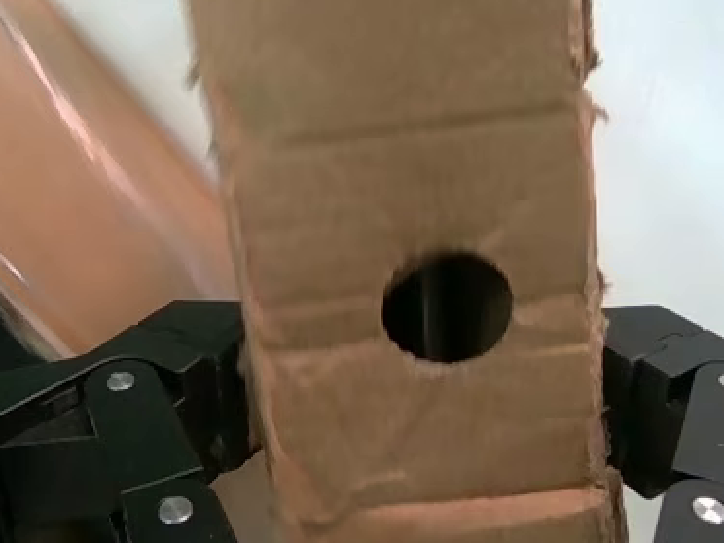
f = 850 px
[INFO] range to the surface at 162,12 (cm): 41.1
[INFO] the surface at 45,183 distance from viewpoint (cm): 32.4
[INFO] the surface at 8,205 distance to camera (cm): 29.5
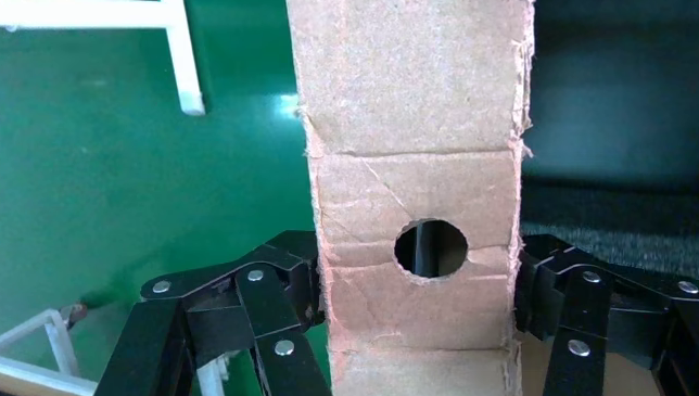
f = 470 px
[INFO] range to the surface at 558,203 (cm): 37.8
[INFO] the surface at 200,7 distance from viewpoint (cm): 114.1
[INFO] the surface at 516,41 distance to camera (cm): 10.4
